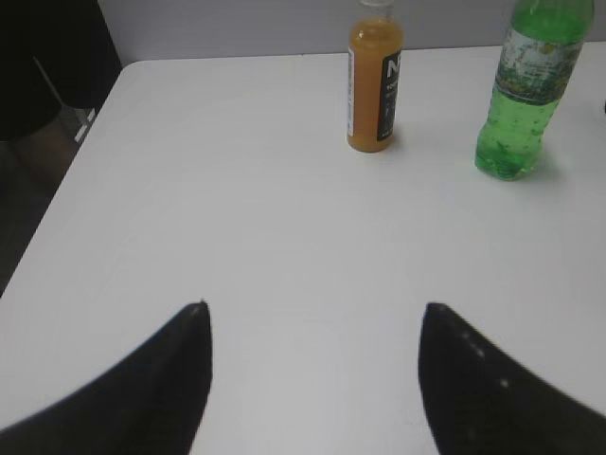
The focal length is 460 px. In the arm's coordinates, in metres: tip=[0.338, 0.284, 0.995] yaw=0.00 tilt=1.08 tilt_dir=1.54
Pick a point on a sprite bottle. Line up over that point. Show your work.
Sprite bottle: at (547, 30)
Spot straight below the gripper: below the picture
Offset right in the picture ≈ 0.176 m
Offset up in the picture ≈ 0.276 m
Picture right, in the arm's axes = (cos(yaw), sin(yaw)) = (cos(0.00), sin(0.00)) = (1.000, 0.000)
Picture up, in the arm's axes = (-sin(yaw), cos(yaw)) = (0.000, 1.000)
Move = offset right · picture right + offset up · picture up = 0.176 · (1.000, 0.000) + 0.276 · (0.000, 1.000) = (0.176, 0.276) m
Target = tip + move = (0.338, 0.284) + (0.176, 0.276) = (0.514, 0.560) m
Distance to move = √(0.176² + 0.276²) = 0.327 m
Lined up to begin with (within 0.02 m)? 0.327 ≥ 0.02, so no
